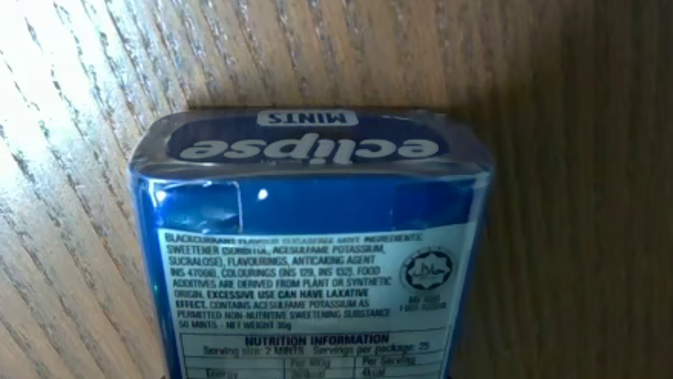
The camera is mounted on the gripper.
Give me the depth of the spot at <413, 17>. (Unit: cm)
7cm
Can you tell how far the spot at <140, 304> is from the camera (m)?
0.08m
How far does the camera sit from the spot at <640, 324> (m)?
0.09m
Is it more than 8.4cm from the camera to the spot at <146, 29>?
No
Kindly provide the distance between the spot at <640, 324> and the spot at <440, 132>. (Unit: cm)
6cm
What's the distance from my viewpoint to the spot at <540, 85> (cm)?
7cm
